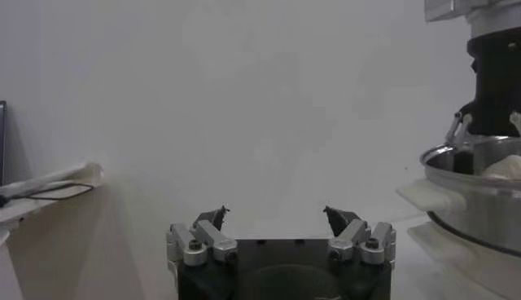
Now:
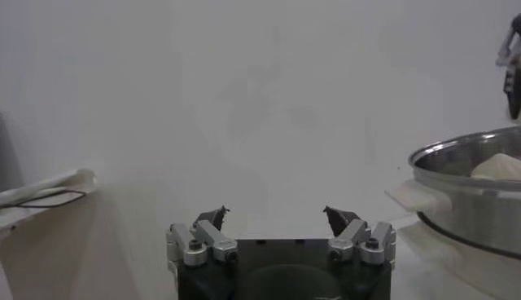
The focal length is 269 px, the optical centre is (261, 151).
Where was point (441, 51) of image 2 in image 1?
[452, 51]
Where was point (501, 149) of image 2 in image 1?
[515, 151]
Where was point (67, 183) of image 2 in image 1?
[76, 177]
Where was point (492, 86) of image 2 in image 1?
hidden
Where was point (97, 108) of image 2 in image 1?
[105, 103]
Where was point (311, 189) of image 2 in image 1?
[317, 188]
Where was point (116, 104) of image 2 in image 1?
[125, 99]
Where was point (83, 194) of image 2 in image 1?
[91, 187]
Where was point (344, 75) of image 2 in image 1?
[353, 73]
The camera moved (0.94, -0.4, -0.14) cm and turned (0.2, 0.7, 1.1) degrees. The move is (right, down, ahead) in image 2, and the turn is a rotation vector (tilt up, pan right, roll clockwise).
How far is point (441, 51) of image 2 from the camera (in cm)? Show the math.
Same point in image 1: (452, 51)
Lens distortion: small
Corrected for the turn = (452, 51) rotated by (-0.2, -0.7, -1.1) degrees = (445, 49)
Parallax in x = 445 − 441 = 4 px, too small to triangulate
Estimated depth ≈ 65.6 cm
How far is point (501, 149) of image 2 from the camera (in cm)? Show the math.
Same point in image 1: (515, 151)
Lens distortion: small
Corrected for the turn = (515, 151) rotated by (-0.2, -0.7, -1.1) degrees = (509, 147)
Parallax in x = 509 − 501 = 8 px, too small to triangulate
Estimated depth ≈ 41.2 cm
